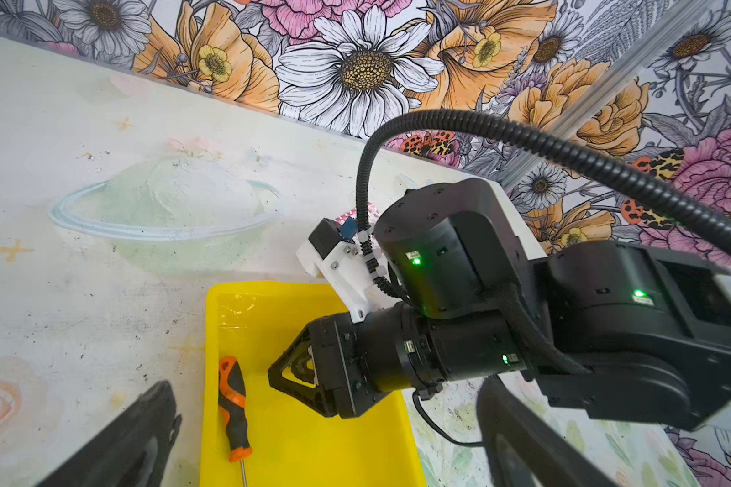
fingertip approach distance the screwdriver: 12 cm.
